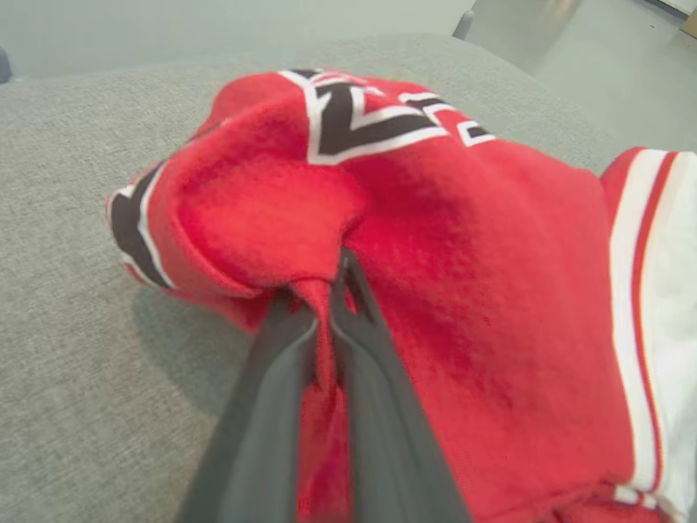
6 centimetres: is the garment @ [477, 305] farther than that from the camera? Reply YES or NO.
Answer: YES
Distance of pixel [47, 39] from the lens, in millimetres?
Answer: 446 millimetres
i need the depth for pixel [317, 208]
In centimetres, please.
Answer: 8.9 centimetres
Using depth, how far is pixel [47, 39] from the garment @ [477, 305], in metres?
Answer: 0.577 metres
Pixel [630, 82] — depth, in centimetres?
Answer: 185.2 centimetres
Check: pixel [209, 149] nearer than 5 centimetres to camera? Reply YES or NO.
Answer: NO
